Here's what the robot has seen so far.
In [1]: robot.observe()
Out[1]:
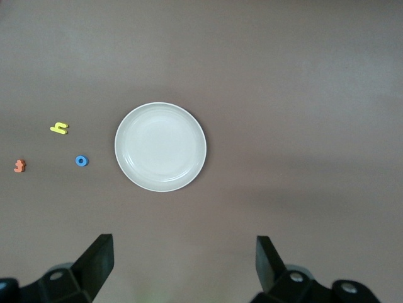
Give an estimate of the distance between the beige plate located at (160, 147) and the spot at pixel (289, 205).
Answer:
33.6 cm
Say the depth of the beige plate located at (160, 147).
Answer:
55.1 cm
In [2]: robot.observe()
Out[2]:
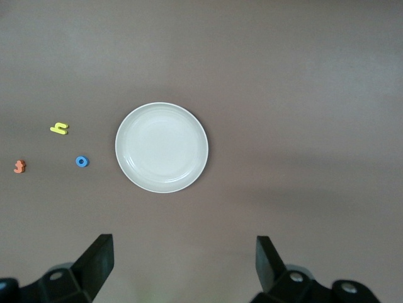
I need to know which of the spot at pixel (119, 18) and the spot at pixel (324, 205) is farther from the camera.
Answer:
The spot at pixel (324, 205)
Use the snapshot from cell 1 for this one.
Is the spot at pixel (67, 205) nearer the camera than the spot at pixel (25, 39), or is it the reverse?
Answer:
The spot at pixel (25, 39)
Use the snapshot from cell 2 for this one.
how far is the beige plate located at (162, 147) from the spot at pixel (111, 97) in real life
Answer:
15.4 cm
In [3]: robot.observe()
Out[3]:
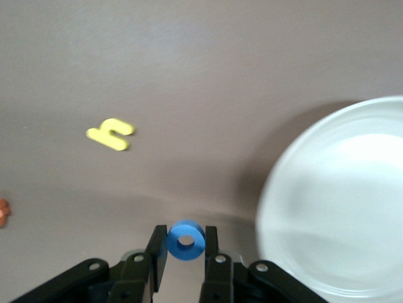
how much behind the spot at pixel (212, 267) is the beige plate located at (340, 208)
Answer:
10.1 cm
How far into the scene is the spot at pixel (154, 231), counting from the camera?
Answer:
14.9 cm
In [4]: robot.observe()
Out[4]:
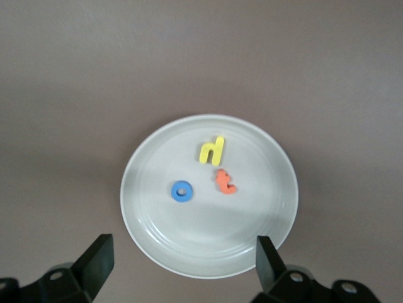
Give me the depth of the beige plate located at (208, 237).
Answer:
30.7 cm
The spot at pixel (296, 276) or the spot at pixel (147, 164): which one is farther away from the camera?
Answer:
The spot at pixel (147, 164)
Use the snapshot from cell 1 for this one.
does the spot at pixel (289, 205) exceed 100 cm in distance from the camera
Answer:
No
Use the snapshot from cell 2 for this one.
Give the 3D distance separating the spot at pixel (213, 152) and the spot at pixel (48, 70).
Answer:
39.4 cm
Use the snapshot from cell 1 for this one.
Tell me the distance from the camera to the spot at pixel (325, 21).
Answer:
49.5 cm
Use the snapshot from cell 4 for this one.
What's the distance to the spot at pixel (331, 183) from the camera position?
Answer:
29.3 cm
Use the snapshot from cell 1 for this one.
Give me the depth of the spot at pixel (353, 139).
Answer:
54.8 cm
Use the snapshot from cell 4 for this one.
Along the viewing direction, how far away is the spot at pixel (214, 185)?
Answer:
29.0 cm
